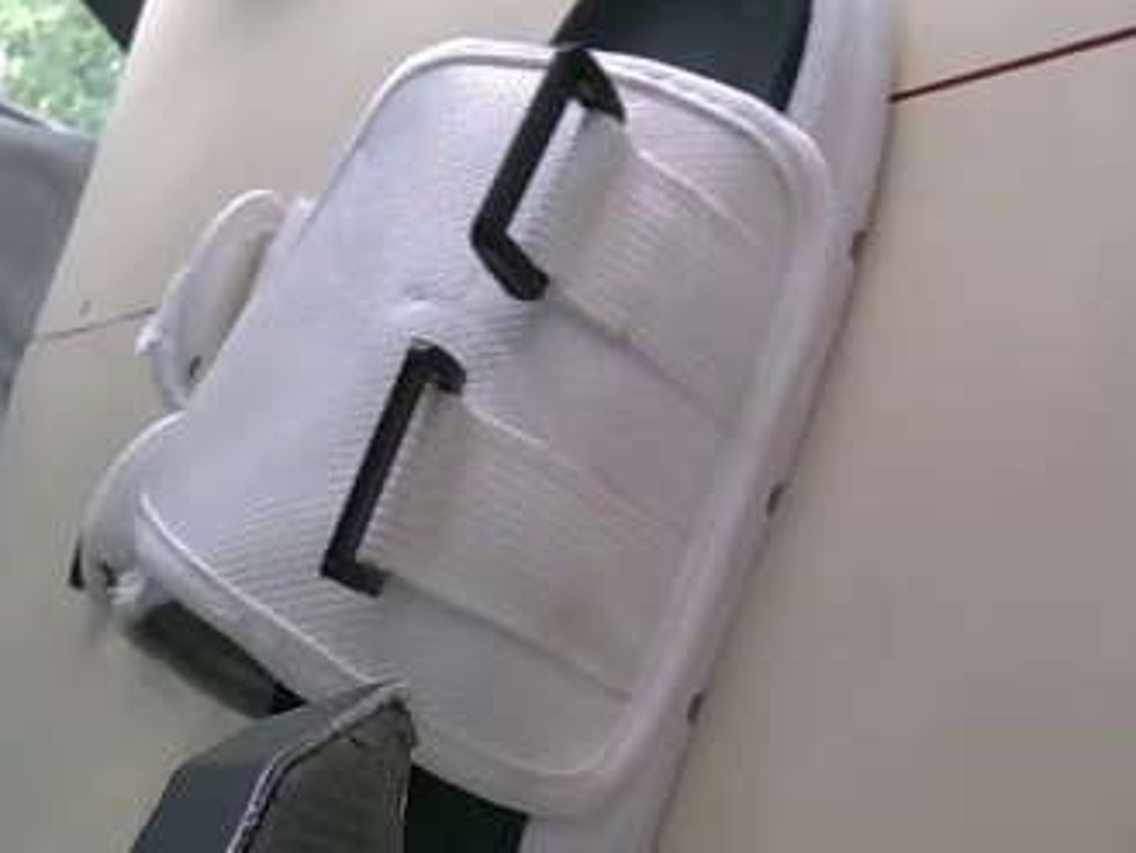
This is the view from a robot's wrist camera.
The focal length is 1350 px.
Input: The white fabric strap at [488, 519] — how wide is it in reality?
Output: roughly 2.3cm
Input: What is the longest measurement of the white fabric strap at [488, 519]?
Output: roughly 4.3cm
